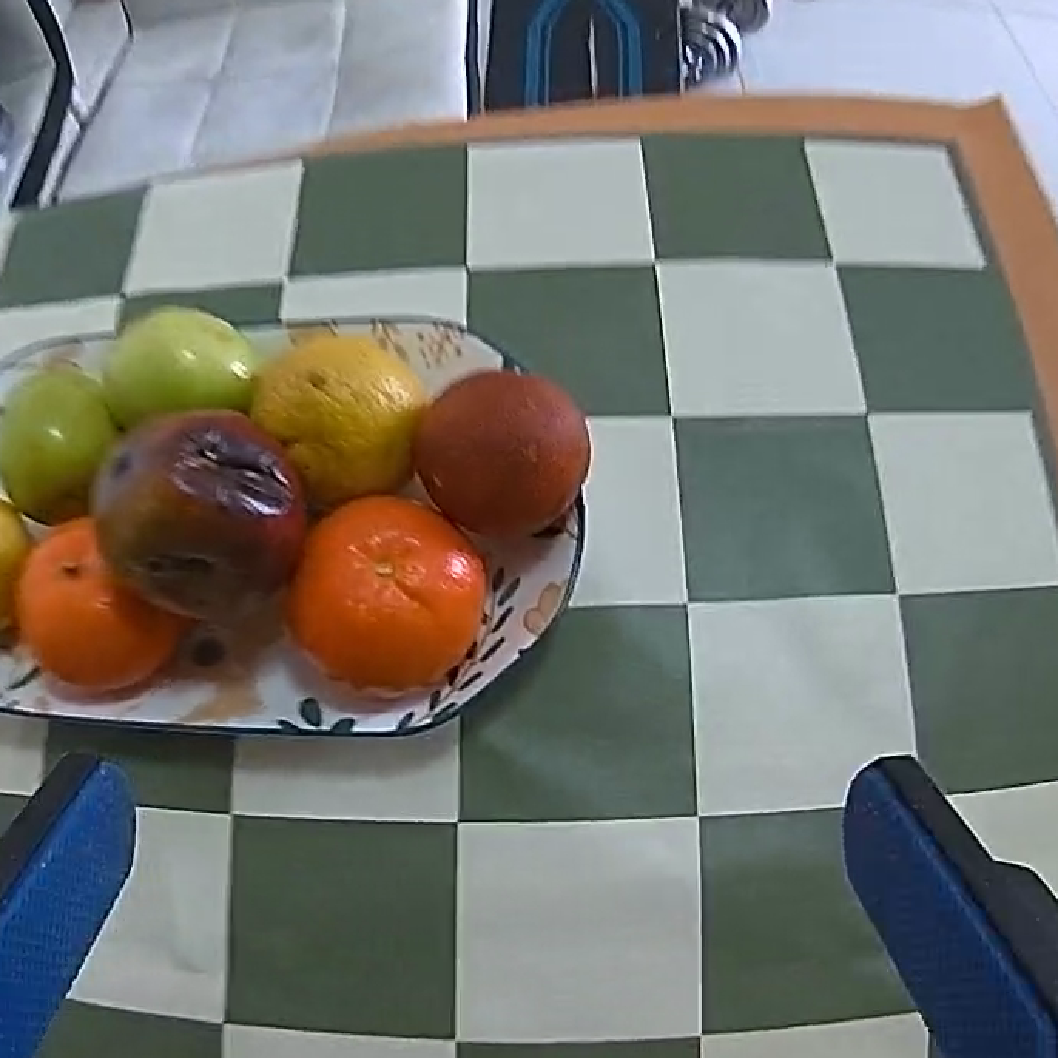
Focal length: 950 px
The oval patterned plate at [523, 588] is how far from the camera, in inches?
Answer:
12.7 in
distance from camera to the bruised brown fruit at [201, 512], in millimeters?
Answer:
261 mm
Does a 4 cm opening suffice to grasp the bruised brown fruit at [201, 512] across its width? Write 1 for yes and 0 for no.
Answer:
0
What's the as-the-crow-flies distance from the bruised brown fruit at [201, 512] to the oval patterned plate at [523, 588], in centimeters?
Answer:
11.5 cm
